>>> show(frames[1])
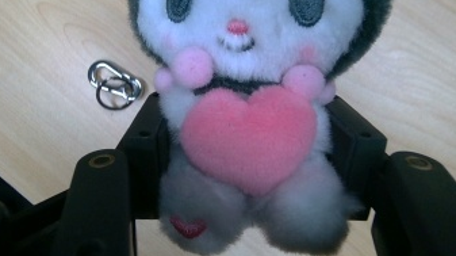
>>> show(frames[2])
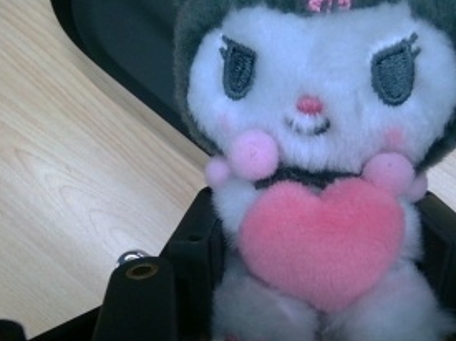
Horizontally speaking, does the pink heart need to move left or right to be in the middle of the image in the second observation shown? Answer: left
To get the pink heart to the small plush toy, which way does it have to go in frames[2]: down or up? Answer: up
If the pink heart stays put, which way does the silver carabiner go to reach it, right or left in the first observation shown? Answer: right
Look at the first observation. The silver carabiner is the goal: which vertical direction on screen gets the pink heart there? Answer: up
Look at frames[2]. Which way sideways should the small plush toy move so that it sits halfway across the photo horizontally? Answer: left
